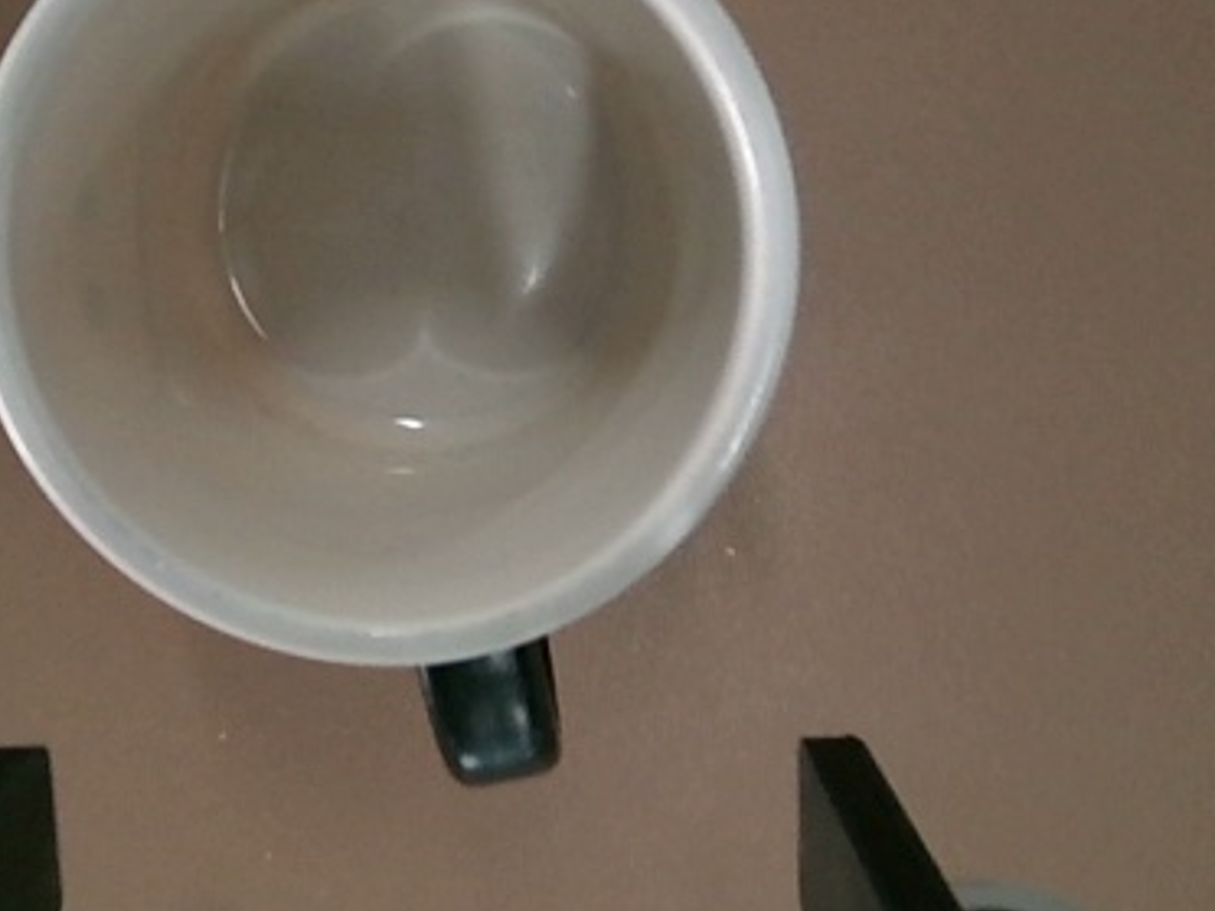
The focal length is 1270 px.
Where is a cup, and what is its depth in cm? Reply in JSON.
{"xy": [380, 197], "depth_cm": 22.5}
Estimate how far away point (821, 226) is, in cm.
22.7
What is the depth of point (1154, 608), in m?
0.235
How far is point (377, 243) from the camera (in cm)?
22.6
